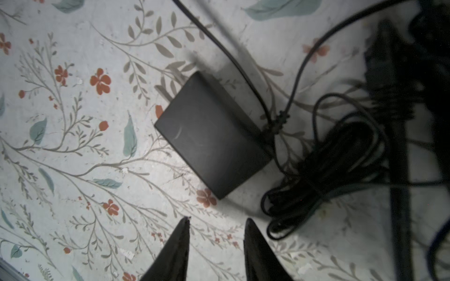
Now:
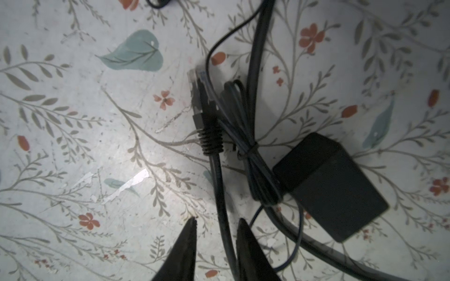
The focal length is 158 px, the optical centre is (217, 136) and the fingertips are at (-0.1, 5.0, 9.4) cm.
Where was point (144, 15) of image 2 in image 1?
out of view
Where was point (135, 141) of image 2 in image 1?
[271, 105]
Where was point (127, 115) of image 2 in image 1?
[266, 74]
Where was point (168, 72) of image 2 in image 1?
[327, 12]
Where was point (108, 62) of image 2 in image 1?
[253, 14]
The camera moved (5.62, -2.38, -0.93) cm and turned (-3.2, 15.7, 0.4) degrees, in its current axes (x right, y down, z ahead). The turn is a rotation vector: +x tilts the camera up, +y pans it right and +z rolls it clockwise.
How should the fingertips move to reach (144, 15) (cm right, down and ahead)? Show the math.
In image 1: out of view, so can't triangulate
Depth ≈ 8.1 cm
Right of the camera ≈ -3.7 cm
Down from the camera ≈ -5.9 cm
Offset = (right, down, depth) - fingertips = (-3.7, -5.9, 8.1) - (-0.1, 5.0, 9.4) = (-3.6, -10.9, -1.3) cm
If I closed now, would that point be between the fingertips? no
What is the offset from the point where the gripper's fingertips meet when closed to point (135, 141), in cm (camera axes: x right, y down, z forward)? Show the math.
In image 1: (271, 105)
Lens distortion: small
Without the rotation = (271, 105) rotated by (3.2, -15.7, -0.4) degrees = (226, 97)
Disparity in x = 226 - 135 = 91 px
Pixels from centre = 226 - 217 = 9 px
Depth = (focal length × move right - pixels from centre × move ahead) / disparity = (158 × 5.62 - 9 × (-0.93)) / 91 = (887.96 - (-8.37)) / 91 = 896.33 / 91 = 9.8 cm
Right of the camera = (x - centre x) × depth / focal length = (135 - 217) × 9.8 / 158 = -5.1 cm
Down from the camera = (y - centre y) × depth / focal length = (141 - 136) × 9.8 / 158 = 0.3 cm
Offset = (right, down, depth) - fingertips = (-5.1, 0.3, 9.8) - (-0.1, 5.0, 9.4) = (-5.0, -4.7, 0.4) cm
If I closed now, would that point be between the fingertips? no
